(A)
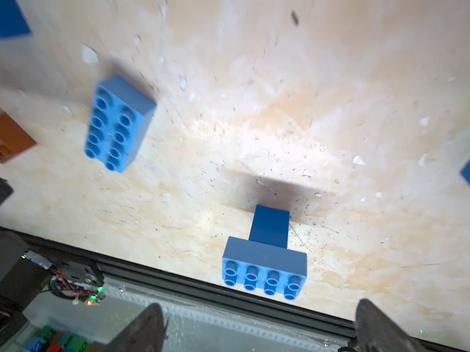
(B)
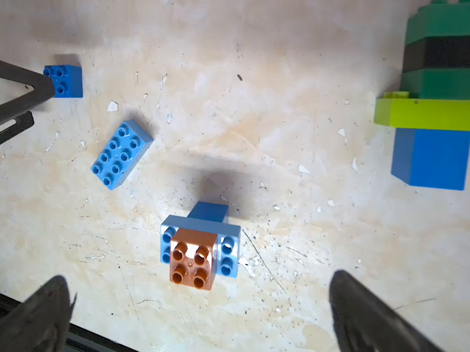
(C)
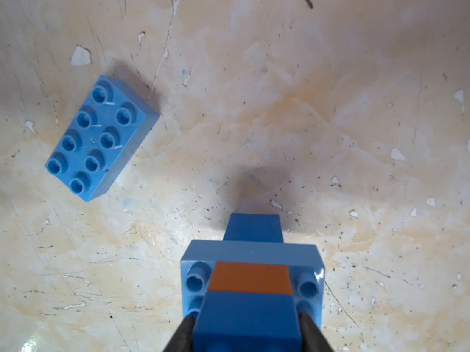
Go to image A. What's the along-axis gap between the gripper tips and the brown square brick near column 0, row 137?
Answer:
4.7 inches.
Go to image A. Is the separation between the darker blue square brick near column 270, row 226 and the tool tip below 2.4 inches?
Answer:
No.
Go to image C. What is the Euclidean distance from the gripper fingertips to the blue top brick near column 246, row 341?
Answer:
0.9 inches.
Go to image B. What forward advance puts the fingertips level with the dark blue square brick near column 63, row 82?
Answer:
8.1 inches.
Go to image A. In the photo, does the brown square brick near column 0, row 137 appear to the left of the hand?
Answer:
Yes.
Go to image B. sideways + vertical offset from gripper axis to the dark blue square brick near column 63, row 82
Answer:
Left by 5.6 inches, up by 0.5 inches.
